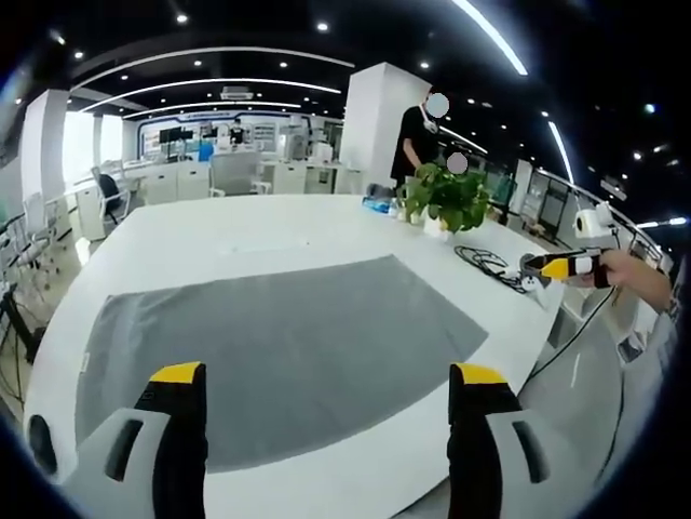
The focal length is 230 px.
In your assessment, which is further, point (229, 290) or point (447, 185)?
point (447, 185)

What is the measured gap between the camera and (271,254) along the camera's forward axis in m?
0.541

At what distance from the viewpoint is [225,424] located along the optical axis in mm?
186

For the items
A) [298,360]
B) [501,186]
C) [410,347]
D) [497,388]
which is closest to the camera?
[497,388]

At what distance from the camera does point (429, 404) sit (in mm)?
246

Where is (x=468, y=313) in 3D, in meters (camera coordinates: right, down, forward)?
(0.287, 0.108, 0.439)

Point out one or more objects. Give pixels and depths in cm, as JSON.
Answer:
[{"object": "white table", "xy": [270, 222], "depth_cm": 73.7}, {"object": "grey towel", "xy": [281, 346], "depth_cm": 30.6}, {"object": "potted green plant", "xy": [448, 200], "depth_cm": 71.9}, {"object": "person", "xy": [416, 135], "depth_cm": 152.6}]

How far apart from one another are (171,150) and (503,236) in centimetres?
622.7

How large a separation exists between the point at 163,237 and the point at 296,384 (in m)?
0.598

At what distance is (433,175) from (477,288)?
0.463 metres

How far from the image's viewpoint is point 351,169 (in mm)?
3133

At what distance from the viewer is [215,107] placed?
4640 mm

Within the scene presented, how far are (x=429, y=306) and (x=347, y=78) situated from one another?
201.15 inches

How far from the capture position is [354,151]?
339.2 cm

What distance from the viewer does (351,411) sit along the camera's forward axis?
9.11 inches

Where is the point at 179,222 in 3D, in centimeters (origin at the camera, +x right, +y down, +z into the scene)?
(-55.1, -14.6, 65.6)

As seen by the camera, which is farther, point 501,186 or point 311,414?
point 501,186

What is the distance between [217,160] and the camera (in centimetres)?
196.6
